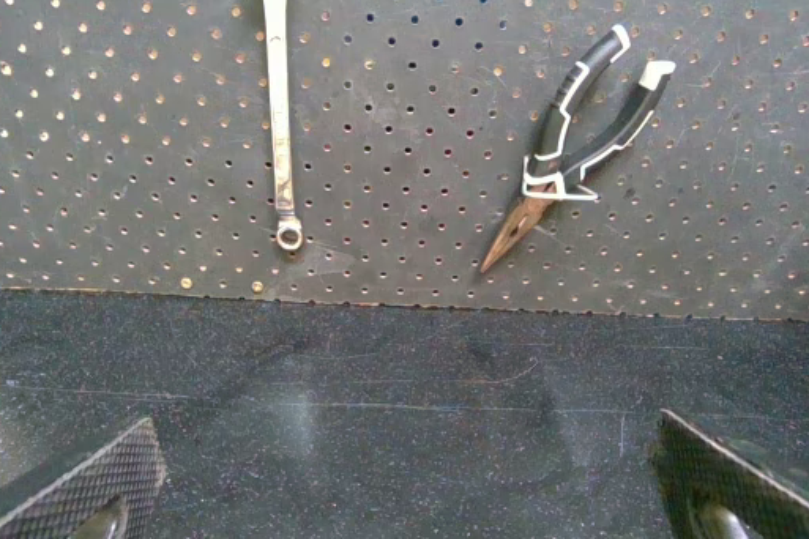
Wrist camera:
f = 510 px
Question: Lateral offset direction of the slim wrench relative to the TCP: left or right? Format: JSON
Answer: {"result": "left"}

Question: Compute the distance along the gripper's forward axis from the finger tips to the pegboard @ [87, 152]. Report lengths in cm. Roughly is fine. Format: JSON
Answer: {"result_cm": 25}

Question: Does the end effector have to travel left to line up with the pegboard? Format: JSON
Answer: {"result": true}

